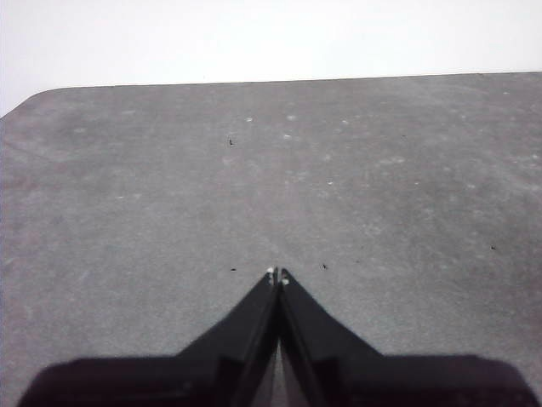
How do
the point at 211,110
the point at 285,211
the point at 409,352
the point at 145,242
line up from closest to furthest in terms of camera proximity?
the point at 409,352 → the point at 145,242 → the point at 285,211 → the point at 211,110

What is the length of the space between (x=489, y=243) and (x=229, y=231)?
227 millimetres

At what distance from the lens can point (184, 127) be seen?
555 mm

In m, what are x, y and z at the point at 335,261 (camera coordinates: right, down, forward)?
(0.053, 0.048, 0.314)

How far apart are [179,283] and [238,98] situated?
43.9 cm

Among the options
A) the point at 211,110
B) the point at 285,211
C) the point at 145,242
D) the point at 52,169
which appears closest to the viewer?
the point at 145,242

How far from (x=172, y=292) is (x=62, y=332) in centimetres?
7.3

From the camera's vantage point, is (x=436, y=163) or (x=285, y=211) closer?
(x=285, y=211)

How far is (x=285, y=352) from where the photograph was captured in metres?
0.108

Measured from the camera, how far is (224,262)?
31.4cm

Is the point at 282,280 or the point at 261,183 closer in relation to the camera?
the point at 282,280

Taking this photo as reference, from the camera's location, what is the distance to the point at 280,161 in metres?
0.466

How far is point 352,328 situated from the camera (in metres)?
0.259

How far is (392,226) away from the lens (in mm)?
353

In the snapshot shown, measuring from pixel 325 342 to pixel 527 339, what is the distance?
0.773 ft

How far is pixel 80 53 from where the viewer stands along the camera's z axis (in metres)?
0.681

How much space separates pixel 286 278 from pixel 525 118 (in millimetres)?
607

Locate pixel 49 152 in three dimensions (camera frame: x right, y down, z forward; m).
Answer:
(-0.273, -0.063, 0.485)

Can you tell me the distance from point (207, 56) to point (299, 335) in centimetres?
69.9

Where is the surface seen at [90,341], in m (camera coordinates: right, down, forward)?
(-0.116, 0.089, 0.253)

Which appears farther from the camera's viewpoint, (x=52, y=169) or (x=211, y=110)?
(x=211, y=110)

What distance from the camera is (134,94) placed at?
2.237 ft

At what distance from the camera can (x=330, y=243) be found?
0.333 m
